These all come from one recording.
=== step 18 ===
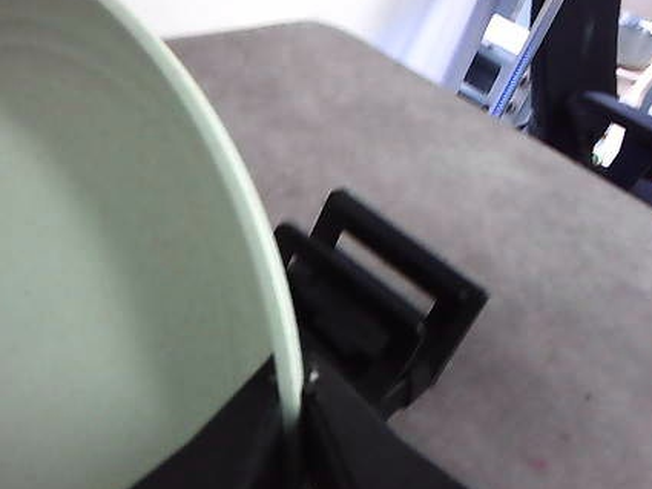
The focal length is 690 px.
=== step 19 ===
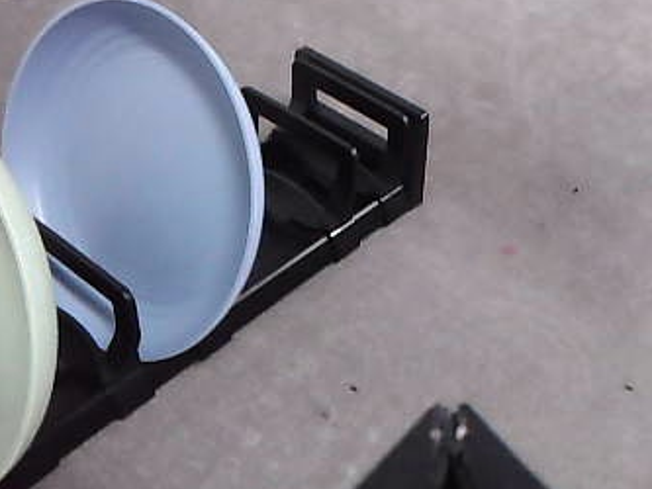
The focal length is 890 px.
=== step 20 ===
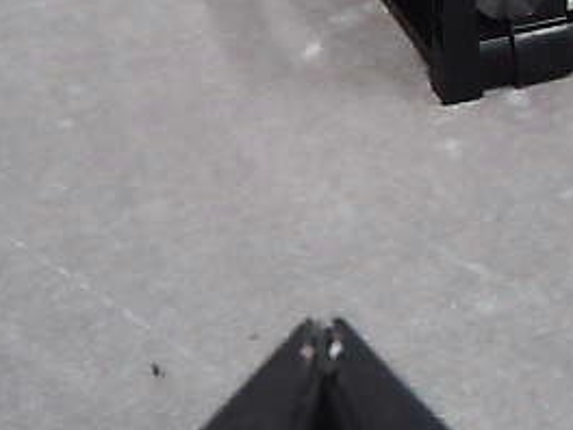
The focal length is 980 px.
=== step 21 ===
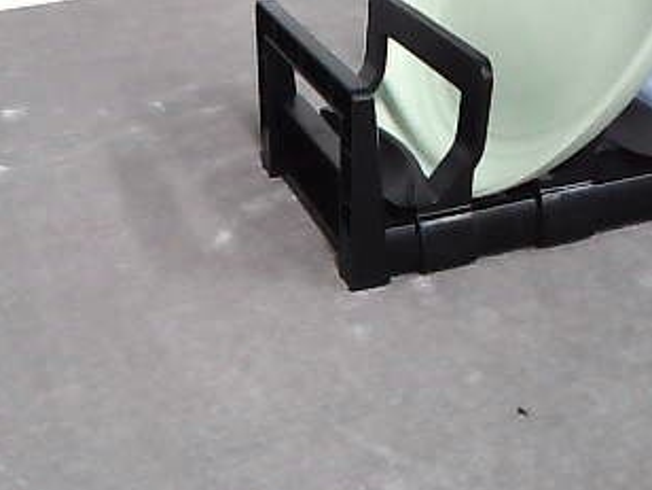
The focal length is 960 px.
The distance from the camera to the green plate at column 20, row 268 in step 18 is 17.4cm.
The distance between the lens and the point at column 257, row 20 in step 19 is 83.1cm.
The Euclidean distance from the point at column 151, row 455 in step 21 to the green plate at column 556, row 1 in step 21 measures 24.2cm.
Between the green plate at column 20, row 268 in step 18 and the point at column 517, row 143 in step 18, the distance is 73.3cm.
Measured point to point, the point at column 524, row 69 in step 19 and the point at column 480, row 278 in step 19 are 27.2cm apart.
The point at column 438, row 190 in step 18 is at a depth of 67.3cm.
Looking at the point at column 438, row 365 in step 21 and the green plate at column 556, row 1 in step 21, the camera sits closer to the point at column 438, row 365 in step 21.
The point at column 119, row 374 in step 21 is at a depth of 32.5cm.
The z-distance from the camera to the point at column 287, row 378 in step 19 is 53.0cm.
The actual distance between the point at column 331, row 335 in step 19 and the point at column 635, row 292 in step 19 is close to 20.5cm.
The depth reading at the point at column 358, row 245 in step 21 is 36.7cm.
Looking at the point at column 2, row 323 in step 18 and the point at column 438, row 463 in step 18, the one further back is the point at column 438, row 463 in step 18.
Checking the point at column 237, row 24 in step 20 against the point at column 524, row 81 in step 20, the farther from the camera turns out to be the point at column 237, row 24 in step 20.
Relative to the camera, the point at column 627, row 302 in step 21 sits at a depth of 36.0cm.
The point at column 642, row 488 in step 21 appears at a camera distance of 27.9cm.
